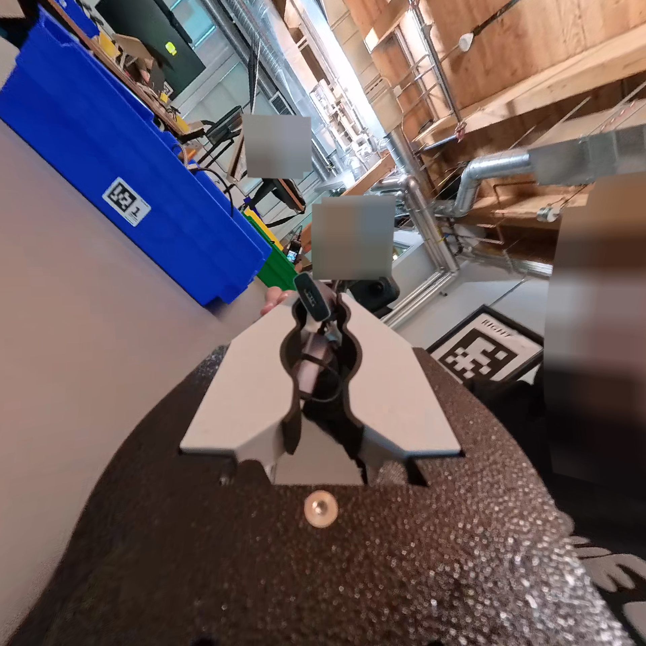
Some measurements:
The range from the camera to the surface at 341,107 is 4.80 metres.
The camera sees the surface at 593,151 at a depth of 1.66 metres.
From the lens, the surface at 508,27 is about 2.29 metres away.
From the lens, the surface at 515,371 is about 0.69 metres away.
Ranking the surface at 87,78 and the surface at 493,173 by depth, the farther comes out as the surface at 493,173.
